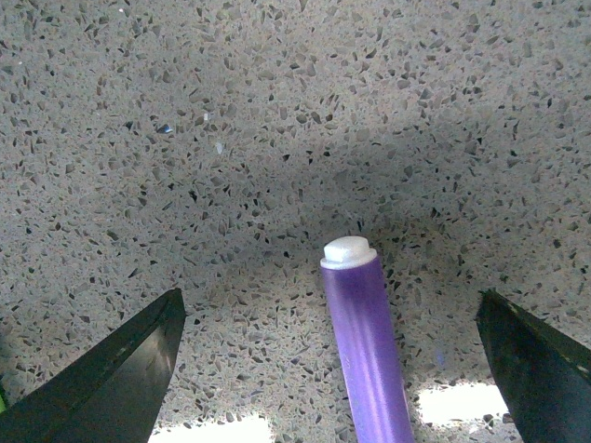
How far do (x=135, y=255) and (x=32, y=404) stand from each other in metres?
0.054

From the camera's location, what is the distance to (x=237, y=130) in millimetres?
105

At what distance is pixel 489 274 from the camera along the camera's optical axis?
4.11 inches

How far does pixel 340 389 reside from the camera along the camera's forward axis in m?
0.110

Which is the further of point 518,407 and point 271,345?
point 271,345

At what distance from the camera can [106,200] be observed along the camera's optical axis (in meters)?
0.109

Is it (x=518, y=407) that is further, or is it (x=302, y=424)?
(x=302, y=424)

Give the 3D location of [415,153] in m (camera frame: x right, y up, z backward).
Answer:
(0.033, 0.019, -0.103)

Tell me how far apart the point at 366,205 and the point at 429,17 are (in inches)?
2.09

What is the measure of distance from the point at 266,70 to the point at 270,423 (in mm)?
104

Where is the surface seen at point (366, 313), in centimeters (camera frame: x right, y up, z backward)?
(1.8, -2.3, -9.4)

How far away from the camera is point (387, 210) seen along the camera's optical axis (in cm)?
10.5

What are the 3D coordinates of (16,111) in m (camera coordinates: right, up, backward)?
(-0.083, 0.033, -0.109)

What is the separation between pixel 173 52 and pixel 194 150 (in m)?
0.028

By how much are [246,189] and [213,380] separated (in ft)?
0.193

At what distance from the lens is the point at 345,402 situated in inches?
4.33

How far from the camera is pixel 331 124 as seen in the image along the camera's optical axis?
4.08 inches

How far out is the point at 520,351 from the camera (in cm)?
8.6

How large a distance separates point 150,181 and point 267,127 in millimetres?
38

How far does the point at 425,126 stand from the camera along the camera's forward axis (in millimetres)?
102
